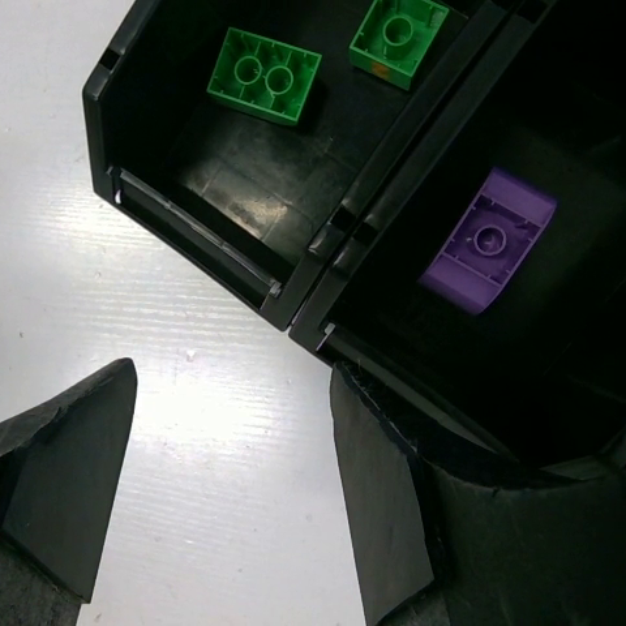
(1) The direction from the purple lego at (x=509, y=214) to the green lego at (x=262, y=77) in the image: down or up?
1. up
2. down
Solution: 1. up
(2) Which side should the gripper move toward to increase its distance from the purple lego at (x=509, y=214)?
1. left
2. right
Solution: 1. left
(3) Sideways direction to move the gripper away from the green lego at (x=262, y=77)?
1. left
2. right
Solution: 1. left
